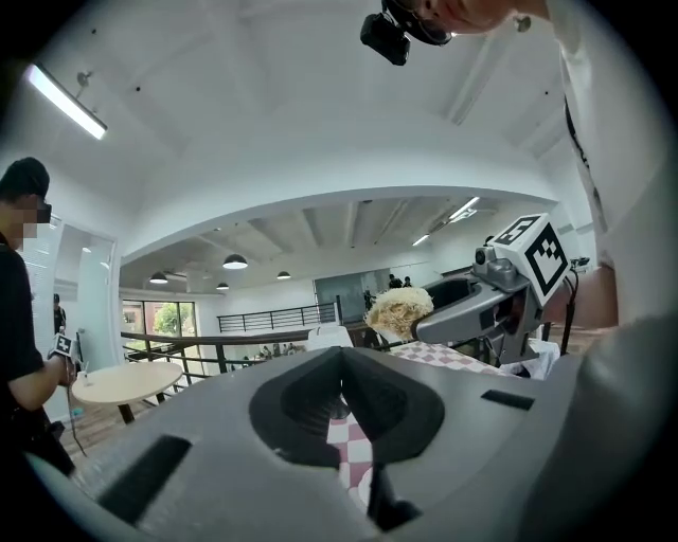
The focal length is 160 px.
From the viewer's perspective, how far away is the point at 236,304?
259.37 inches

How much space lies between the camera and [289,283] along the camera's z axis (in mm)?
6754

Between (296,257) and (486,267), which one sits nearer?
(486,267)

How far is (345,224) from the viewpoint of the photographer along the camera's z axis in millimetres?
5509

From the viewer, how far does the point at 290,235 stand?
5624 millimetres

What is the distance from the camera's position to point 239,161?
145.0cm

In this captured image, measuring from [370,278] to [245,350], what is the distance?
21.595 feet

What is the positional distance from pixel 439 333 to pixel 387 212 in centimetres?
526.3

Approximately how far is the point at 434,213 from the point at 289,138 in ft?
17.179

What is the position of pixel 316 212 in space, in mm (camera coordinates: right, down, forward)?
(-667, -1675, 4542)

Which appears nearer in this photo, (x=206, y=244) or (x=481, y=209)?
(x=481, y=209)

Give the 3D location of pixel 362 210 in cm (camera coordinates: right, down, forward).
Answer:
(71.5, -175.7, 457.7)

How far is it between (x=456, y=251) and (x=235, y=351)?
10627 millimetres

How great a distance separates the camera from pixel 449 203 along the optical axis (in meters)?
4.280

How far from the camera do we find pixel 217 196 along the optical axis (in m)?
1.388

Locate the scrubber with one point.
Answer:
[398, 312]

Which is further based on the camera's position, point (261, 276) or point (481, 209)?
point (261, 276)

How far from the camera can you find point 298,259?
267.10 inches
